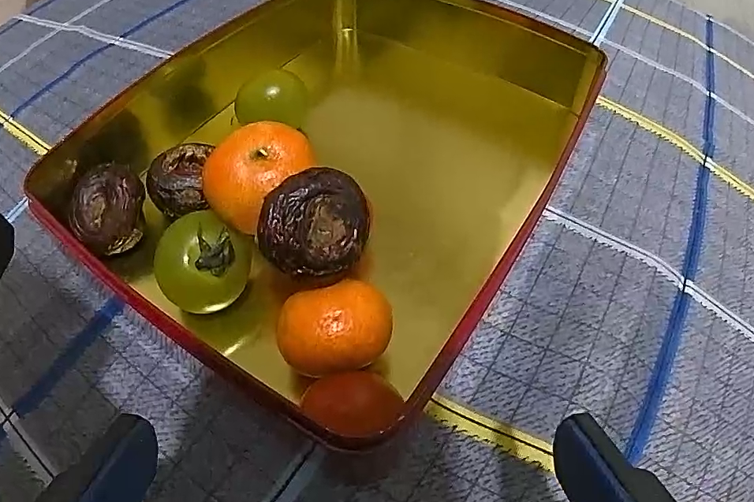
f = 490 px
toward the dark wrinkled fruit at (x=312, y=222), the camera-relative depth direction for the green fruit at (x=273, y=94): closer
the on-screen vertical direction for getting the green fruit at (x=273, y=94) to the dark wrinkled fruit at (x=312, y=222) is down
